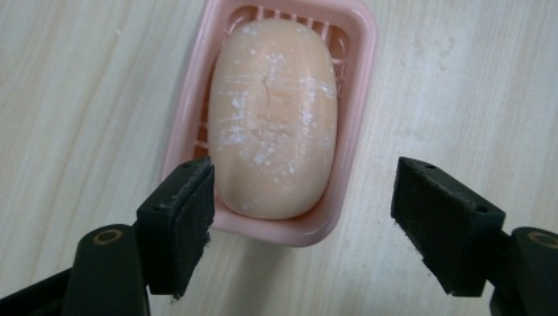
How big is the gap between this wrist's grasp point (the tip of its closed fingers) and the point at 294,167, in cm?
0.8

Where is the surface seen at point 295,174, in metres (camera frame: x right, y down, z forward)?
(0.007, 0.007, 0.121)

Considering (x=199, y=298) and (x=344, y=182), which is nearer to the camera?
(x=344, y=182)

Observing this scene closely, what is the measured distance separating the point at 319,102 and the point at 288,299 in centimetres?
10.9

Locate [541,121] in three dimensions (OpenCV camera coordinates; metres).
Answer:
(0.157, -0.022, 0.169)

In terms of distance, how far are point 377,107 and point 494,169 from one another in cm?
7.8

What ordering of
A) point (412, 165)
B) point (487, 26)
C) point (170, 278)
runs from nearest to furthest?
point (170, 278)
point (412, 165)
point (487, 26)

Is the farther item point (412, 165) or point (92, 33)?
point (92, 33)

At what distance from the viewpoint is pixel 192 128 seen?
13.7 cm

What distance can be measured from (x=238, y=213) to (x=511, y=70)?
0.593 ft

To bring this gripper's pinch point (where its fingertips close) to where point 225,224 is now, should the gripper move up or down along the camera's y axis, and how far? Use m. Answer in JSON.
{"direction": "down", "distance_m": 0.023}

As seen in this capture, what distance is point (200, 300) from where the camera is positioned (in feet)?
0.51

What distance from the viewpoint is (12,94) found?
161 millimetres

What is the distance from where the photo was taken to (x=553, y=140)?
0.17m

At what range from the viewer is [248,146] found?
12.0 cm

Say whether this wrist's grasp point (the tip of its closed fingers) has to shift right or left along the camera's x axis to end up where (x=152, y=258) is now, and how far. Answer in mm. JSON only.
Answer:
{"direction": "left", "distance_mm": 40}

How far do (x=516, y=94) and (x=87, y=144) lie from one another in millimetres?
253

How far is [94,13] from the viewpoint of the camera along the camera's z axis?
16.5 cm

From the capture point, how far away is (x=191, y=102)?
0.14 meters

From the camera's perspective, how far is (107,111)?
162 millimetres

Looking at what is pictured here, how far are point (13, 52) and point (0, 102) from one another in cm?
3.0

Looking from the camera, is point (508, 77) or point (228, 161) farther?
point (508, 77)

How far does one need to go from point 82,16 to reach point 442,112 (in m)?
0.22

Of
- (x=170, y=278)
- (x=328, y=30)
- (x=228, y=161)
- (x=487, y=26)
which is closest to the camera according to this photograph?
(x=170, y=278)

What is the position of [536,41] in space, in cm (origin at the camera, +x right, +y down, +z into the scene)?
(15.6, -7.1, 17.2)

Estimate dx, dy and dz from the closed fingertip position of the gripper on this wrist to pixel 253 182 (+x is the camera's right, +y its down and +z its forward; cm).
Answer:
(-2.0, 0.3, 0.7)

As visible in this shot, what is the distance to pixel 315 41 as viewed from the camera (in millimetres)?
130
